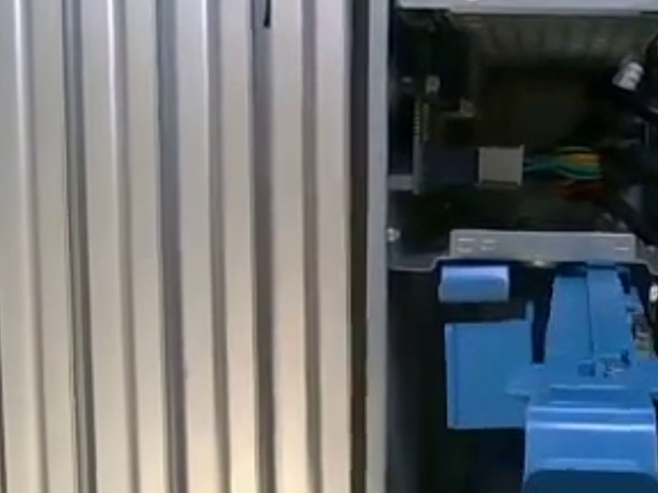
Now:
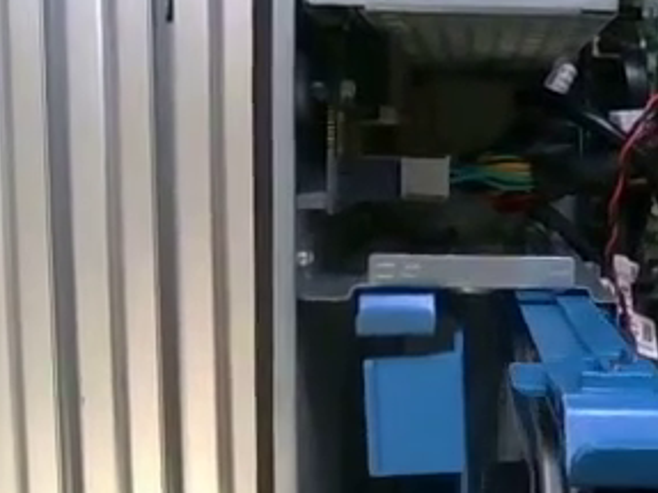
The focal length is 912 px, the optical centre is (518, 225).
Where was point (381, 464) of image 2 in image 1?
[459, 418]
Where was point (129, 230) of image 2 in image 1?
[230, 218]
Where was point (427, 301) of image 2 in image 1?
[502, 272]
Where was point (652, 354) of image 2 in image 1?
out of view
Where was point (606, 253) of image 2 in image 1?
out of view
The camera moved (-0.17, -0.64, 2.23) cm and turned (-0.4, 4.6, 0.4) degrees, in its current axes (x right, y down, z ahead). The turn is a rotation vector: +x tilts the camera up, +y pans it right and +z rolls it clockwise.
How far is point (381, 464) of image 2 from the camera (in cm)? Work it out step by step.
Match in image 1: (459, 418)
Lens distortion: small
Without the rotation = (459, 418) rotated by (0.4, -4.6, -0.4) degrees = (386, 414)
Disparity in y = 414 - 464 = -50 px
Pixels from centre = 414 - 225 = 189 px
Depth = (focal length * move down - pixels from centre * move ahead) / disparity = (912 * (-0.64) - 189 * 2.23) / (-50) = (-583.68 - 421.47) / (-50) = -1005.15 / (-50) = 20.1 cm
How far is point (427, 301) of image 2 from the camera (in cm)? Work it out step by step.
Match in image 1: (502, 272)
Lens distortion: small
Without the rotation = (502, 272) rotated by (0.4, -4.6, -0.4) degrees = (429, 266)
Disparity in y = 266 - 301 = -35 px
Pixels from centre = 266 - 225 = 41 px
Depth = (focal length * move down - pixels from centre * move ahead) / disparity = (912 * (-0.64) - 41 * 2.23) / (-35) = (-583.68 - 91.43) / (-35) = -675.11 / (-35) = 19.3 cm
